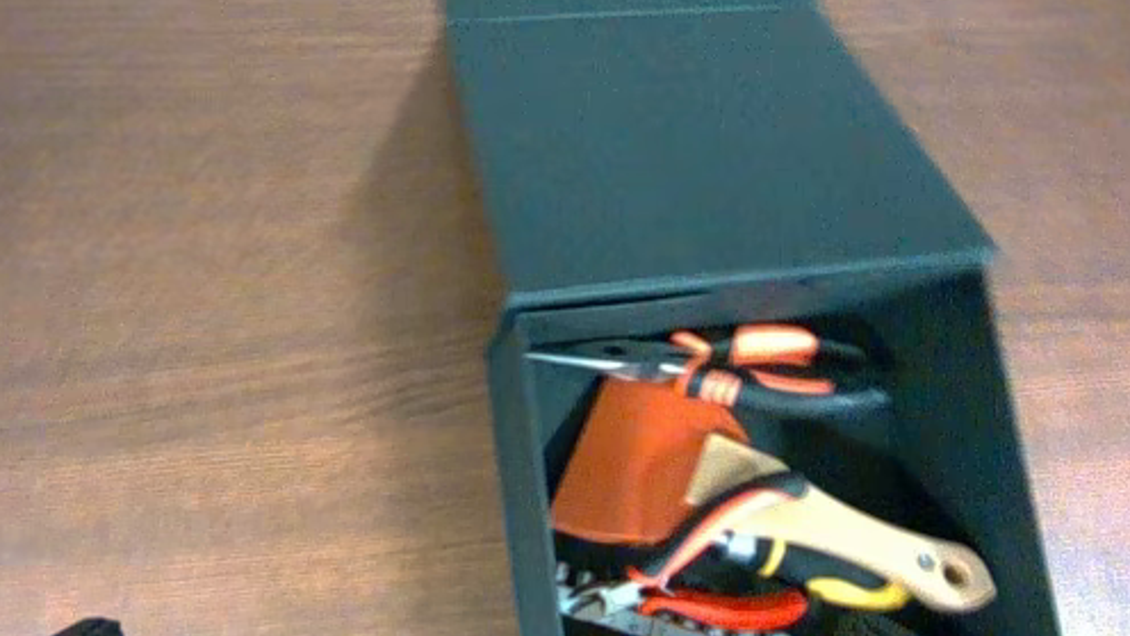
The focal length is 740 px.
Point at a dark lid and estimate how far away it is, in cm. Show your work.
Pixel: (698, 153)
Edges: (477, 166), (901, 124)
Size in the image = √((901 - 477)² + (166 - 124)²) = 426 px
True size ≈ 19.1 cm
Depth = focal length × true size / size in the image = 740 × 19.1 / 426 = 33.2 cm
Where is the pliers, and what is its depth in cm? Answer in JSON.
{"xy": [743, 370], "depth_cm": 32.9}
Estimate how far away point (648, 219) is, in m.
0.29
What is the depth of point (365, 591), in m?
0.33
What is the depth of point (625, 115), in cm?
32.5
